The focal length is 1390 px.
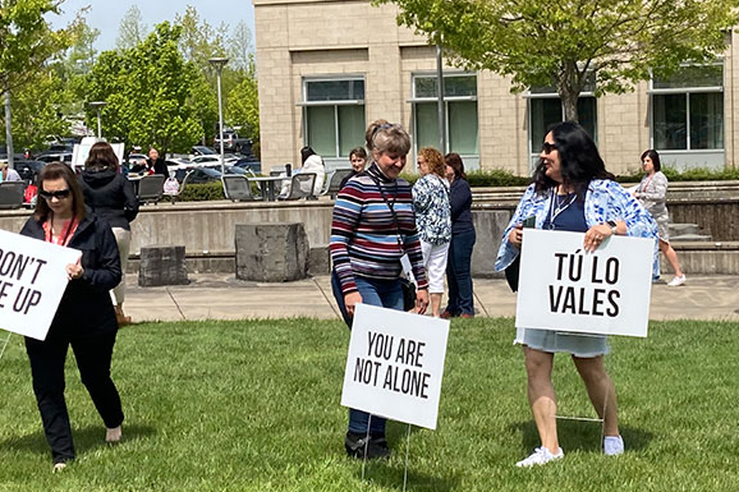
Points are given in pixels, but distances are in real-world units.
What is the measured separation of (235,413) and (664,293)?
940 cm

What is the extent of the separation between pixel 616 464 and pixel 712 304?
29.9 ft

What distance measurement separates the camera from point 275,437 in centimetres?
863

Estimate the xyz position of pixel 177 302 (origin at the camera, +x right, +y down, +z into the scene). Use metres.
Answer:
(-2.46, 0.72, 17.73)

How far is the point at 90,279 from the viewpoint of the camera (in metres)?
7.87

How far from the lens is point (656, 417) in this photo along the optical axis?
9140mm

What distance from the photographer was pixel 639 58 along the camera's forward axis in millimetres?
31568

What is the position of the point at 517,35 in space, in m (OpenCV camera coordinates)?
(3.19, -4.56, 30.00)

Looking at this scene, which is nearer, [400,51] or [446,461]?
[446,461]

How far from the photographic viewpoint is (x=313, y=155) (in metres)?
28.8

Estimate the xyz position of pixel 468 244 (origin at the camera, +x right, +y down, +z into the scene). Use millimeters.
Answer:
(1086, -14, 15171)

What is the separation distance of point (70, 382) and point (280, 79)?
31.6 meters

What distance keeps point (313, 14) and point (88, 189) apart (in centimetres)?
2893

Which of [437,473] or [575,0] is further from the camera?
[575,0]

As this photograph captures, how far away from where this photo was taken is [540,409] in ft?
25.3

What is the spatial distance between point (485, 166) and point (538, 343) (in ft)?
108

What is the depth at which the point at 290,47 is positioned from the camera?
137 ft

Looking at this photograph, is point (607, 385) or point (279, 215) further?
point (279, 215)

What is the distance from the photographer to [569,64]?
30.8 meters

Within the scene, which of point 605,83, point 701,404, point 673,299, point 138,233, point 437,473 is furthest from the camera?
point 605,83

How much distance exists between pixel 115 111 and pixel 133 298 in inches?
1923

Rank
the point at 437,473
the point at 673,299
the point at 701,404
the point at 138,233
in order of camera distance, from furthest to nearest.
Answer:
1. the point at 138,233
2. the point at 673,299
3. the point at 701,404
4. the point at 437,473

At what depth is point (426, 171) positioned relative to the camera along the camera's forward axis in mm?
13831
